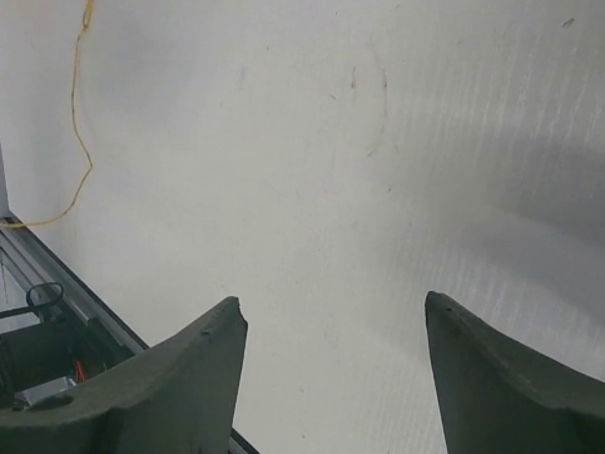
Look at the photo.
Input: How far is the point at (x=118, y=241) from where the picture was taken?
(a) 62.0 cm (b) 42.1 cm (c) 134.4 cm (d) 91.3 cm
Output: (b)
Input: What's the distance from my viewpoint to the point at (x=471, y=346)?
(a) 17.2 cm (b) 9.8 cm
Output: (b)
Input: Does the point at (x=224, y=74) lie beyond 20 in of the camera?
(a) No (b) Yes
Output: (a)
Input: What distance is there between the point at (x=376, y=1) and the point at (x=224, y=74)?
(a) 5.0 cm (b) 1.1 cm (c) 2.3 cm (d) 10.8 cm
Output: (d)
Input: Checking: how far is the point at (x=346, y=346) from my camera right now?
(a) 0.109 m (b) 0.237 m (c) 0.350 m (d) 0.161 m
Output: (b)
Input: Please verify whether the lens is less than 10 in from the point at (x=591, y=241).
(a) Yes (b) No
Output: (a)
